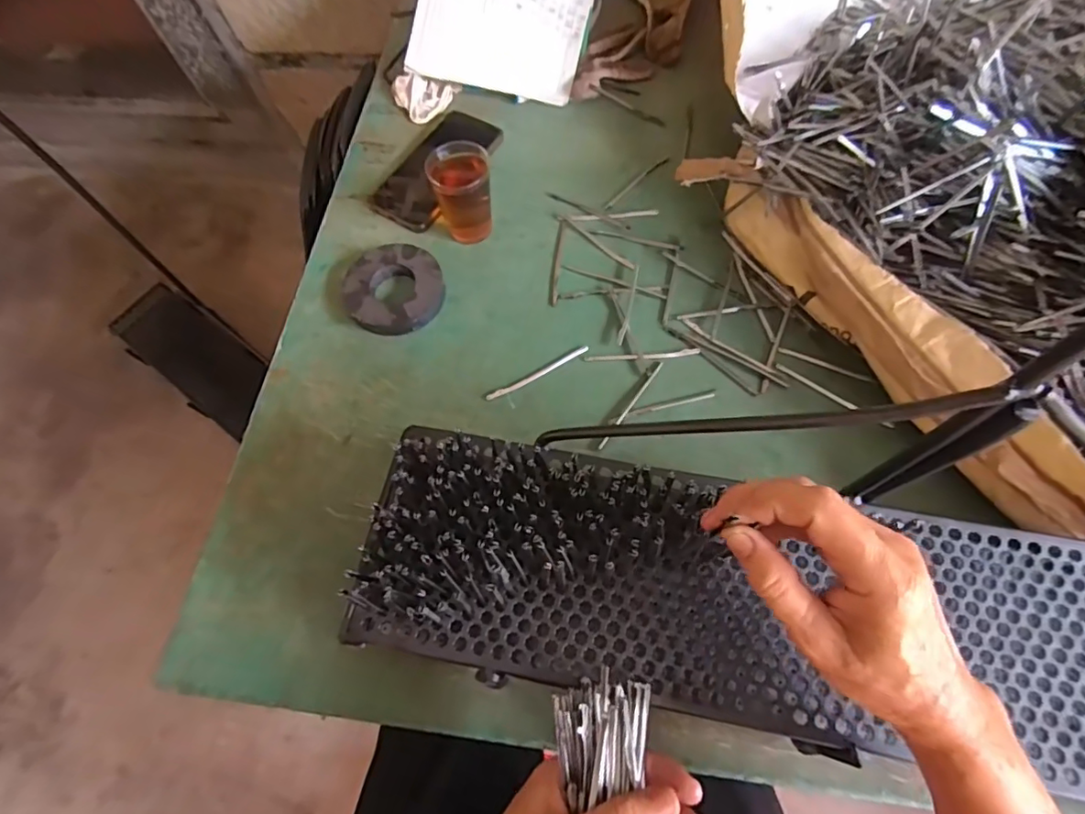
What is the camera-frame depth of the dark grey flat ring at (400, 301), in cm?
52.8
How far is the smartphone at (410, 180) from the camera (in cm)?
59.4
